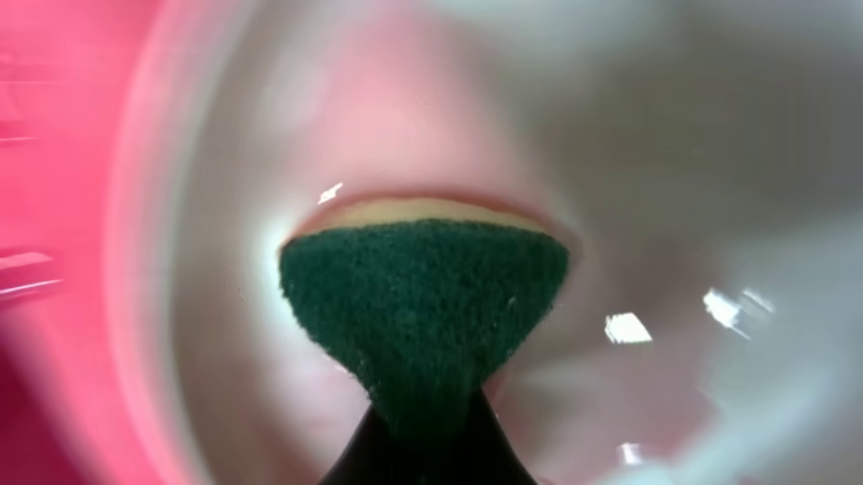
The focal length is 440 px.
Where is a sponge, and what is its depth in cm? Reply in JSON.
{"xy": [424, 276], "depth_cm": 7.1}
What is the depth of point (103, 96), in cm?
6.1
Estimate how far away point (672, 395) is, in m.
0.100
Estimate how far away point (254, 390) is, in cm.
8.8
